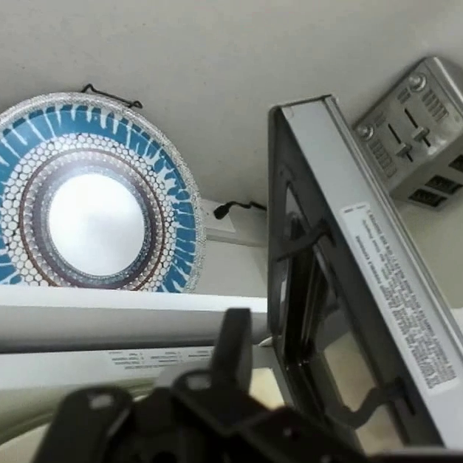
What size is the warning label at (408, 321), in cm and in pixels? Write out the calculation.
Actual span ≈ 10.0 cm
Edges: (352, 204), (442, 391)
Span in the image = sqrt((442 - 352)^2 + (391 - 204)^2) = 208 px
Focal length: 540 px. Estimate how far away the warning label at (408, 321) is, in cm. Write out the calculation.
Distance from the camera = focal length * actual span / span in the image = 540 * 10.0 / 208 = 26.0 cm
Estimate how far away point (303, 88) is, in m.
1.062
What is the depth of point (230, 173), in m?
1.204
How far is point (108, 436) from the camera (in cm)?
9.7
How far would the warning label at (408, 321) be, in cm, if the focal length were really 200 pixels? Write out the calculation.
Distance from the camera = focal length * actual span / span in the image = 200 * 10.0 / 208 = 9.6 cm
